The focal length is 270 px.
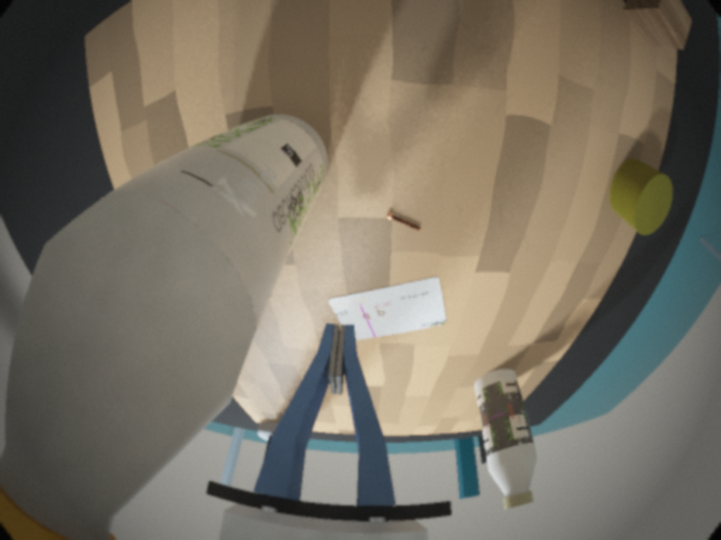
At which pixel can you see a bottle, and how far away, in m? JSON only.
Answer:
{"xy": [147, 324], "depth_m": 0.032}

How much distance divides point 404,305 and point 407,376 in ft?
0.368

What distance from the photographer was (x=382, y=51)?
4.16 inches

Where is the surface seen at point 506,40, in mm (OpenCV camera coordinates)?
(76, -120, 92)

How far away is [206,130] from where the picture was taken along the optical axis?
13.2 centimetres

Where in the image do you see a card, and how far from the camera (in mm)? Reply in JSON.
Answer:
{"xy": [392, 308], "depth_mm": 213}

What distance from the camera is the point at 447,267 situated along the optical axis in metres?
0.187

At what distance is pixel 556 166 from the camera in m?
0.132

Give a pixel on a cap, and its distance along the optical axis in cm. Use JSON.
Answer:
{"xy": [641, 196], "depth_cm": 10.4}

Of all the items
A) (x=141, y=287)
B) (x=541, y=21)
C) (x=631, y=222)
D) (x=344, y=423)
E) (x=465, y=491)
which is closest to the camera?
(x=141, y=287)

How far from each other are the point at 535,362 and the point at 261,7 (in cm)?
39.5

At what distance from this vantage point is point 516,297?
20.1cm

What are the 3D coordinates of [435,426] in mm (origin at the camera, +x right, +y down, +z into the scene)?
(123, 256, 384)

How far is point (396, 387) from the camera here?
296 mm

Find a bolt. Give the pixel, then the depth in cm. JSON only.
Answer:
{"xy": [403, 221], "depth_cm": 16.3}

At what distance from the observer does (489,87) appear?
0.365 feet

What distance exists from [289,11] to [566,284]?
0.276m

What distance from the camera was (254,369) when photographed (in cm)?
29.3

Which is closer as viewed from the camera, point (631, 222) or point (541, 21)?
point (541, 21)

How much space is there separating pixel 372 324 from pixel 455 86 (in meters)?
0.184

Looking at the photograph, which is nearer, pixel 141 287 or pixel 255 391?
pixel 141 287
